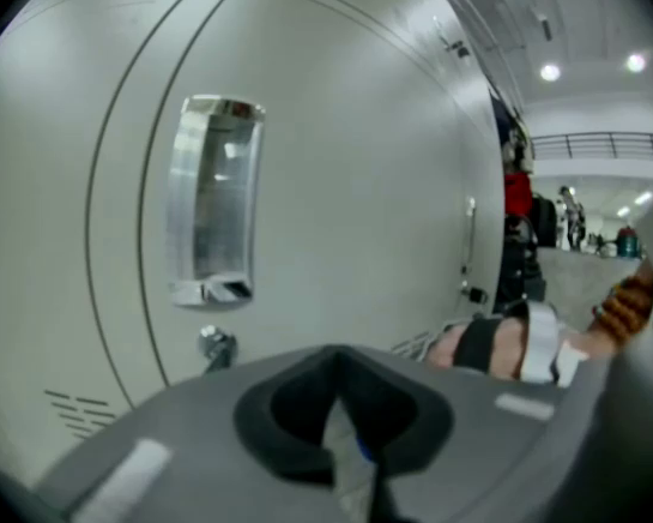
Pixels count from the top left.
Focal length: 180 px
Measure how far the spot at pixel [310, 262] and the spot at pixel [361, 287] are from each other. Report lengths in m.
around 0.044 m

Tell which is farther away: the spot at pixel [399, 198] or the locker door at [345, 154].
the spot at pixel [399, 198]

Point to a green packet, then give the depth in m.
can't see any green packet

